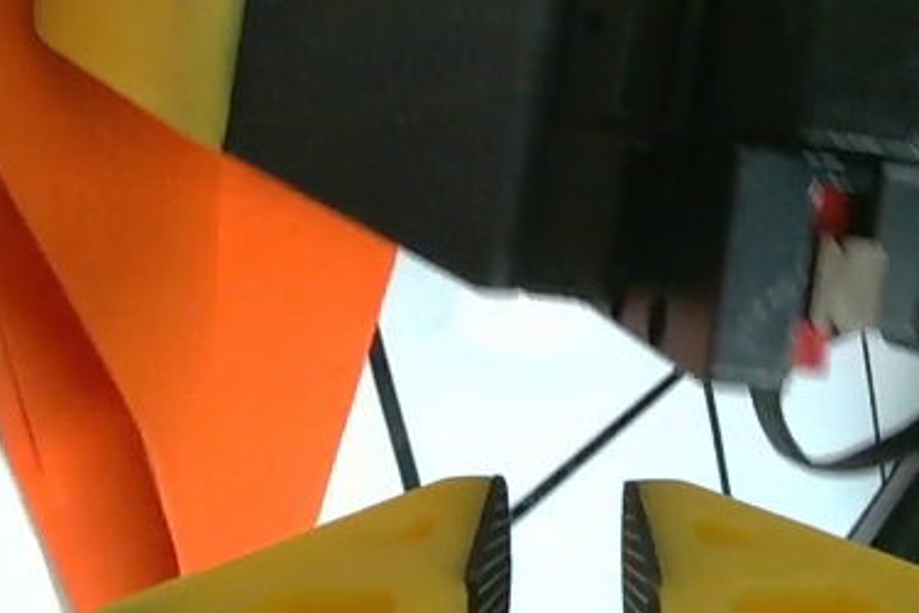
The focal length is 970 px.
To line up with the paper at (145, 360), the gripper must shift left.
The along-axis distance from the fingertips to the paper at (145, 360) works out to 0.042 meters.
